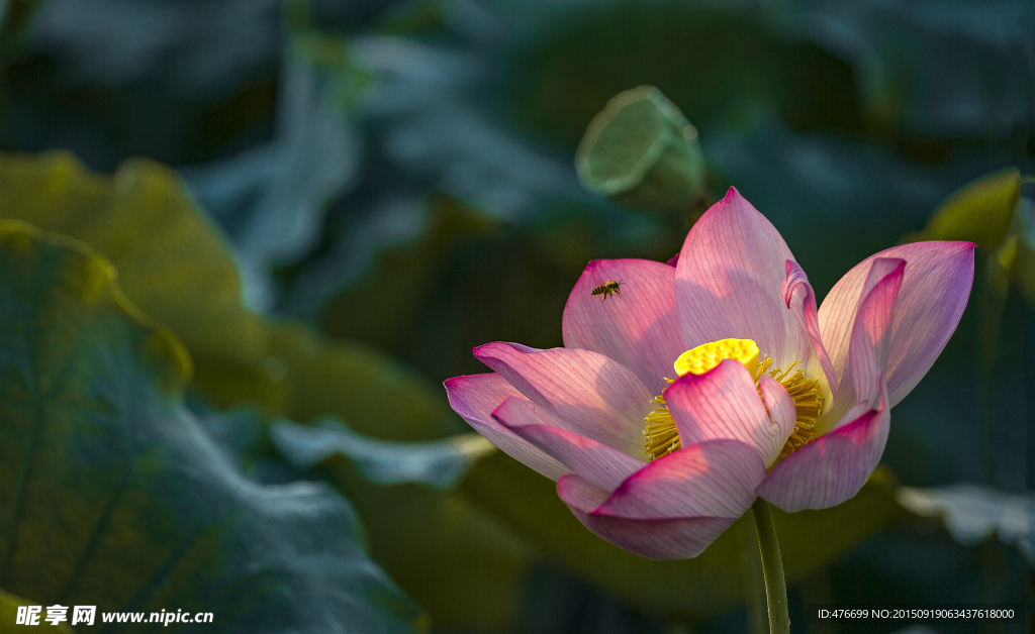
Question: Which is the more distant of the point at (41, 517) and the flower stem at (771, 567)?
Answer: the point at (41, 517)

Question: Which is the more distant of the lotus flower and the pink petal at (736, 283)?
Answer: the pink petal

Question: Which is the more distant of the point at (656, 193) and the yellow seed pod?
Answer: the point at (656, 193)

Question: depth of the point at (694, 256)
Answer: 49.6 cm

